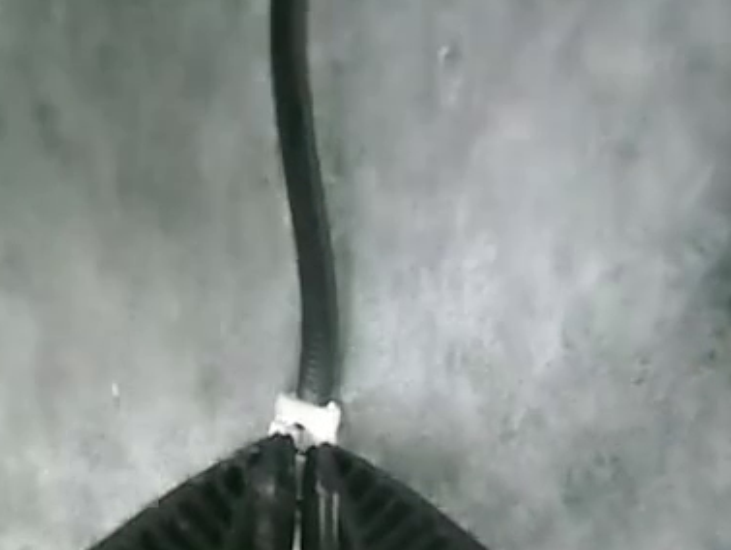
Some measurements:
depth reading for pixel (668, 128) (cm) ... 12
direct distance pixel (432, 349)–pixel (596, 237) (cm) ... 3
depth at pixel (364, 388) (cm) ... 12
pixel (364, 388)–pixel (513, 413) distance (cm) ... 2
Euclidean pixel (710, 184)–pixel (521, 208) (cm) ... 3
